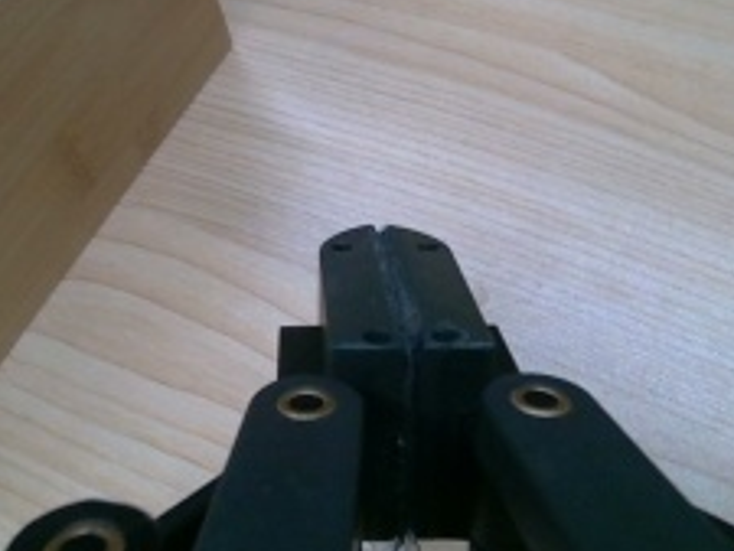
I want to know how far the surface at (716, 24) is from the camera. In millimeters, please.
215mm
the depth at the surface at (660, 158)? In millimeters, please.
195mm
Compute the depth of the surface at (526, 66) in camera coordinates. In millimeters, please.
214mm
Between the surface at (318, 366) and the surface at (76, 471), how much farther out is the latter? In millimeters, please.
78mm
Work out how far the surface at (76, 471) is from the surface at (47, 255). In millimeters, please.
57mm
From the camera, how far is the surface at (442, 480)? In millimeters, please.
83mm
